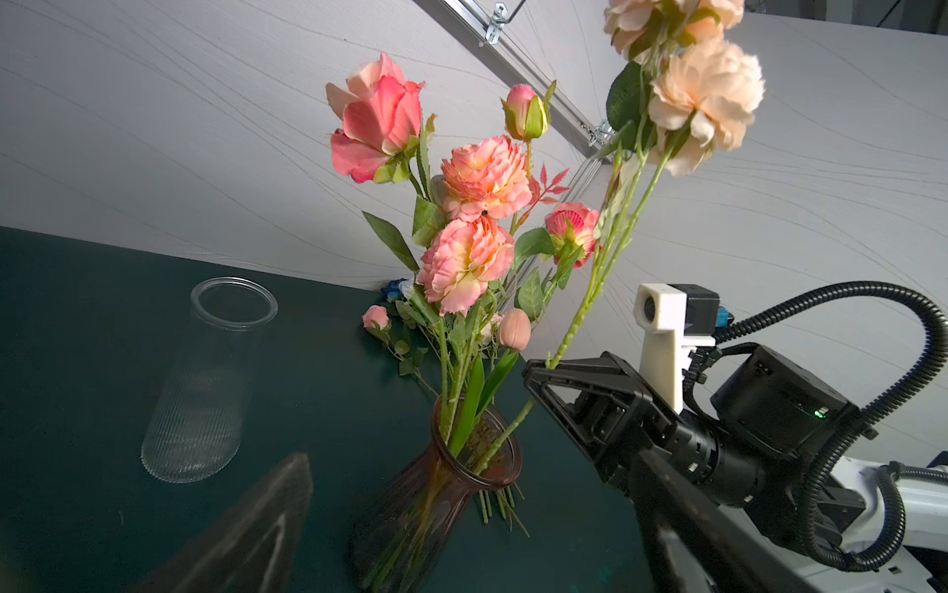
<question>Moving forward 30 cm along where it's aimed, does the hand stay short of the pink bud @ (515, 326)? Yes or no?</question>
<answer>no</answer>
<question>Relative to the hand, does the brown vase fall on the left or right? Reply in plain English.</question>
<answer>Left, I think.</answer>
<question>What's the approach distance from the fingertips to the brown vase? Round it. Reply in plain English.</question>
<answer>Approximately 13 cm.</answer>
<question>Please state the horizontal and vertical adjustment that aligns the gripper's axis with the cream flower @ (709, 83). Round it. Reply in plain English.</question>
<answer>I'd say 14 cm right and 10 cm up.</answer>
